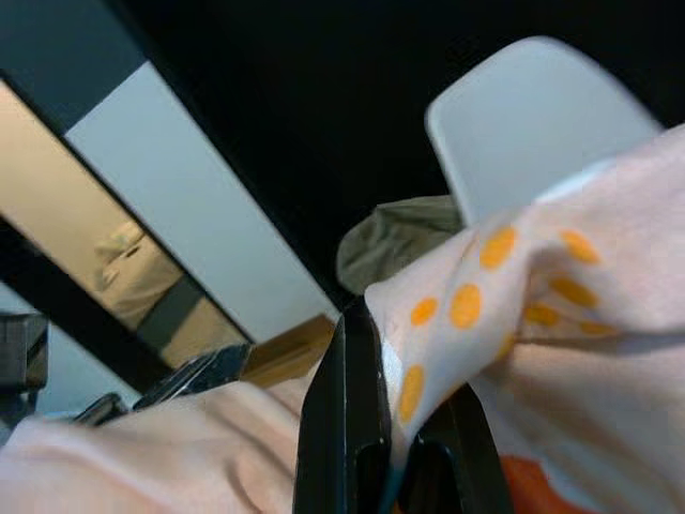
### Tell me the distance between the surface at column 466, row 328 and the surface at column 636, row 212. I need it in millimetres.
around 31 mm

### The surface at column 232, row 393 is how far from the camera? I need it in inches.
around 5 in

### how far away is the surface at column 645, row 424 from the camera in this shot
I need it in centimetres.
around 8 cm

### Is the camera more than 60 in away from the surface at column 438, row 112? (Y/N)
N

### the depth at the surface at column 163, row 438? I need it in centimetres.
around 11 cm

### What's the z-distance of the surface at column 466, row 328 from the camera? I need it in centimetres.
around 7 cm

